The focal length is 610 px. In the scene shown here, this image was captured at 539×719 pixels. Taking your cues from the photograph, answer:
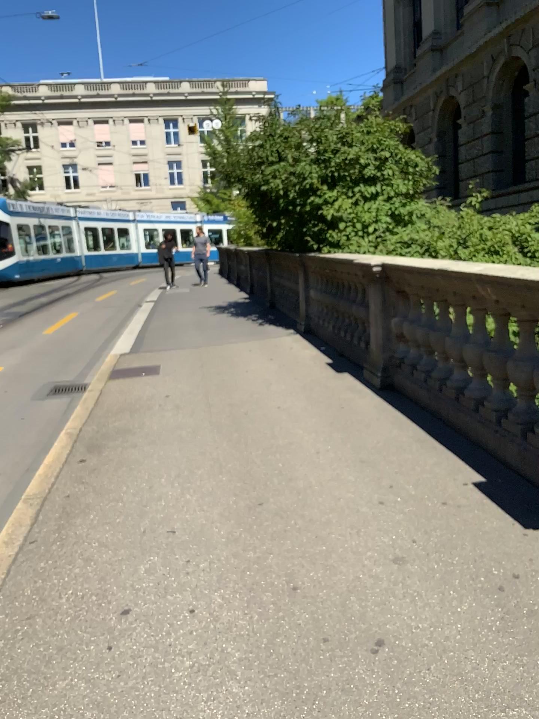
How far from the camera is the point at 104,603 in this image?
2.37 metres

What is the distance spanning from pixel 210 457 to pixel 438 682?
217 centimetres

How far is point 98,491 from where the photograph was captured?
3.38m

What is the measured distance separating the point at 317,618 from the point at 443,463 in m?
1.50

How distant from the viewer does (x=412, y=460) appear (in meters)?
3.46

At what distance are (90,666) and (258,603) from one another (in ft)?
2.04

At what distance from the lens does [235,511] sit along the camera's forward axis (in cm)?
306

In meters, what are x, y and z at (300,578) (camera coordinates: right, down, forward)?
(0.12, 0.89, 2.43)

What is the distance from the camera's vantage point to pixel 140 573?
256cm

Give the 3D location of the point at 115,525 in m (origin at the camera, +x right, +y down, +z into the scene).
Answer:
(-0.77, 0.83, 3.00)

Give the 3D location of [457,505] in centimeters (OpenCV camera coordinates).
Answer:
(89, 71, 290)

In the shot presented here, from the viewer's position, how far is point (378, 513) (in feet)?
9.49

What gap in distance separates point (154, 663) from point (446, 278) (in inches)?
108

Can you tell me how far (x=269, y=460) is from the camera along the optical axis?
3.66 m

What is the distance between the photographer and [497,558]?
245cm

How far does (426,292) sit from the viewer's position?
407 centimetres

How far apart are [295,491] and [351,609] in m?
1.05

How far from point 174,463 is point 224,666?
1837 mm
